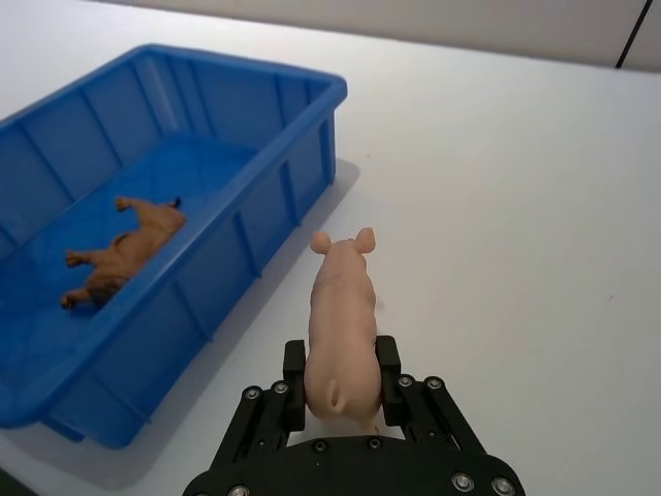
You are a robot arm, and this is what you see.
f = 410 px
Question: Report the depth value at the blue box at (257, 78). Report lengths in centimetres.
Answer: 27.8

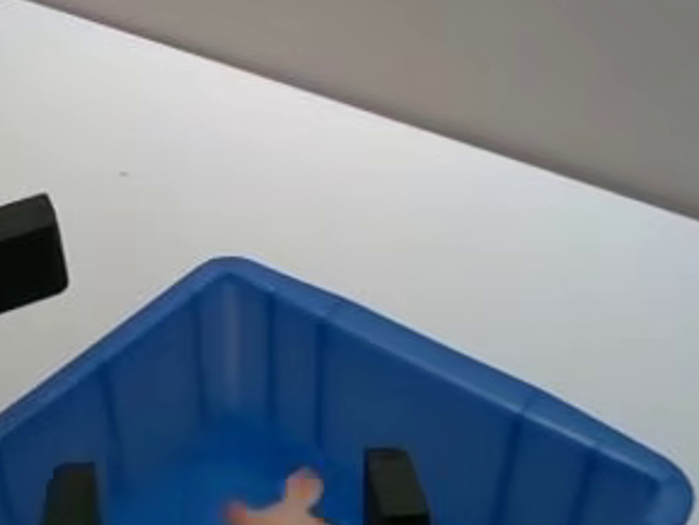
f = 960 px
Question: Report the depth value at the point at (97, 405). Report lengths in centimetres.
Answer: 31.3

